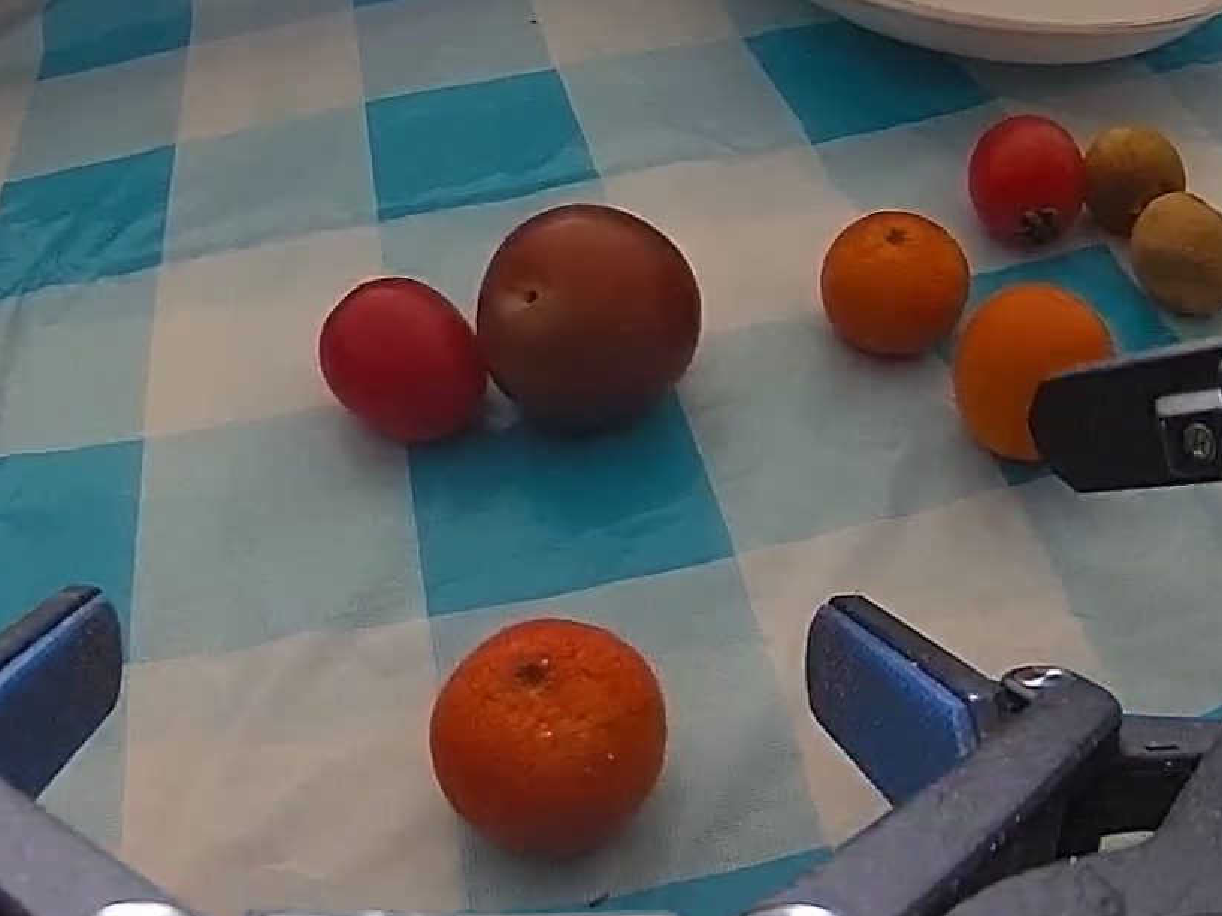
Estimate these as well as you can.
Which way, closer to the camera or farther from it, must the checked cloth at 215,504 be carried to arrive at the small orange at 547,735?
Closer.

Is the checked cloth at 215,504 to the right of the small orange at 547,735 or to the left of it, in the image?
Left.

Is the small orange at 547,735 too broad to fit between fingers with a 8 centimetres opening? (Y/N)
N.

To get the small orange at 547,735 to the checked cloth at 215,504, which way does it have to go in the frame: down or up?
Up.

